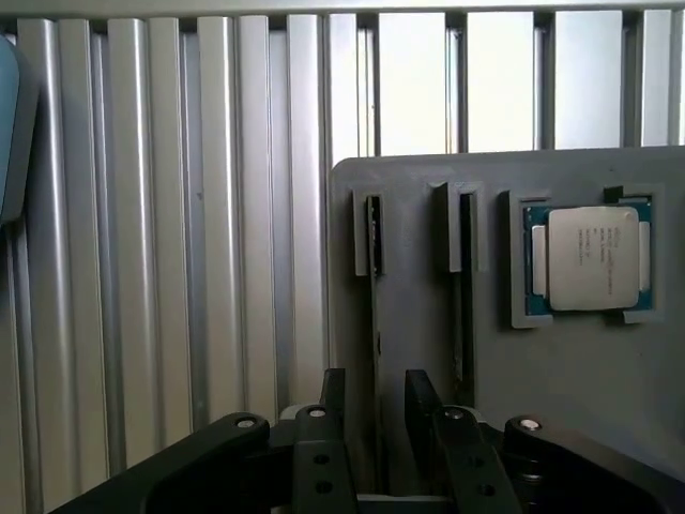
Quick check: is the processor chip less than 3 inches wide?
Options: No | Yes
Yes
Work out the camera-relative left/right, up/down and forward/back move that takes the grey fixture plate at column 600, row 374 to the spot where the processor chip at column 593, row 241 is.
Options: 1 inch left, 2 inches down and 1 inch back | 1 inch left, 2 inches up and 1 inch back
1 inch left, 2 inches up and 1 inch back
